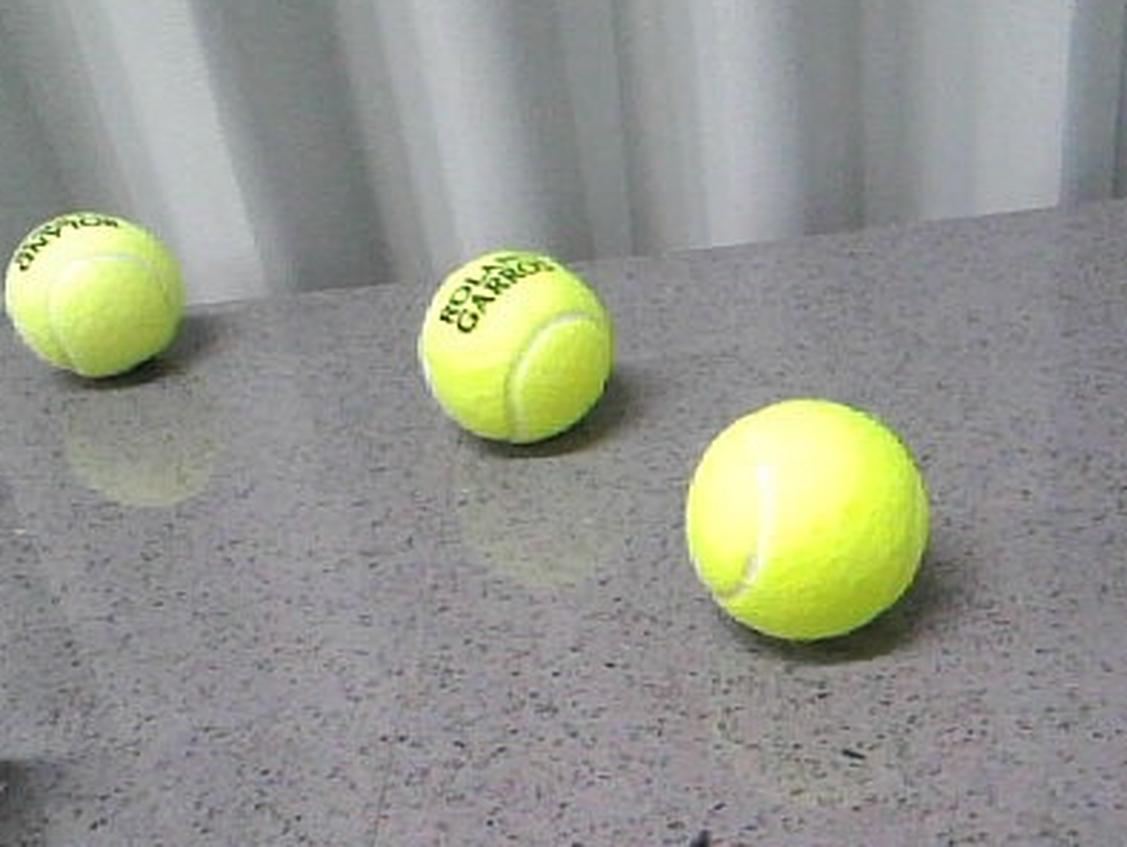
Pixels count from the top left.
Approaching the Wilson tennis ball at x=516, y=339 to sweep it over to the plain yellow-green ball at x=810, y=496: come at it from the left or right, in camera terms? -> Left.
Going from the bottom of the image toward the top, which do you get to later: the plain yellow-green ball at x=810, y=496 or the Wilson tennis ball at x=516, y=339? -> The Wilson tennis ball.
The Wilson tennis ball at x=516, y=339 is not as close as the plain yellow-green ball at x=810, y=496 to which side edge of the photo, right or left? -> Right.
